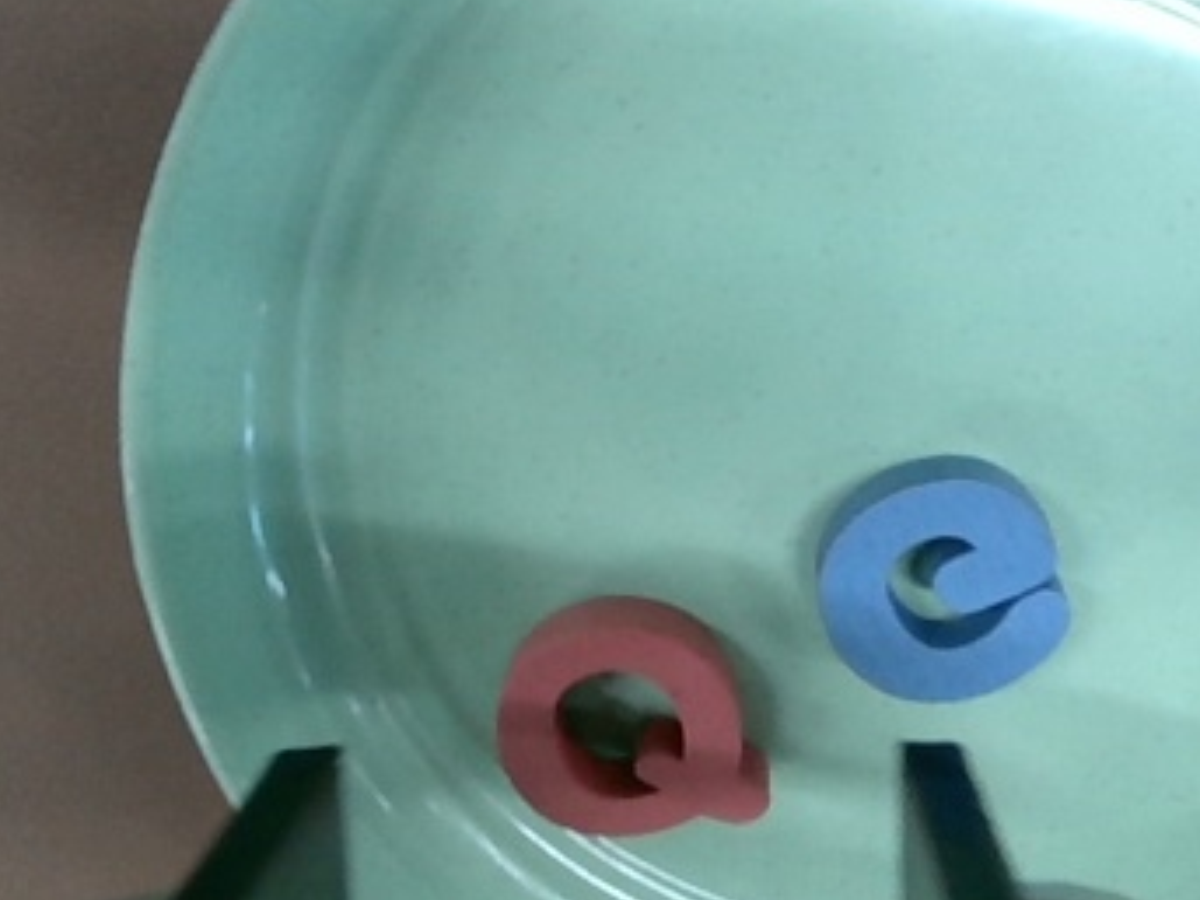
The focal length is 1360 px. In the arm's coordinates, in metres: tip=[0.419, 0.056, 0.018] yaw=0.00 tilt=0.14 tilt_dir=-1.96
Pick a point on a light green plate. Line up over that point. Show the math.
Light green plate: pixel (1114, 19)
Going straight down, the gripper lands at: (633, 712)
Error right in the image ≈ 0.060 m
Error up in the image ≈ 0.091 m
Image right, in the arm's axes = (cos(yaw), sin(yaw)) = (cos(0.00), sin(0.00)) = (1.000, 0.000)
Image up, in the arm's axes = (-sin(yaw), cos(yaw)) = (0.000, 1.000)
Move = error right × image right + error up × image up = 0.060 × (1.000, 0.000) + 0.091 × (0.000, 1.000) = (0.060, 0.091) m
New position = tip + move = (0.419, 0.056) + (0.060, 0.091) = (0.479, 0.147) m
Distance to move = √(0.060² + 0.091²) = 0.109 m
Lined up before the move (within 0.02 m)? 0.109 ≥ 0.02, so no
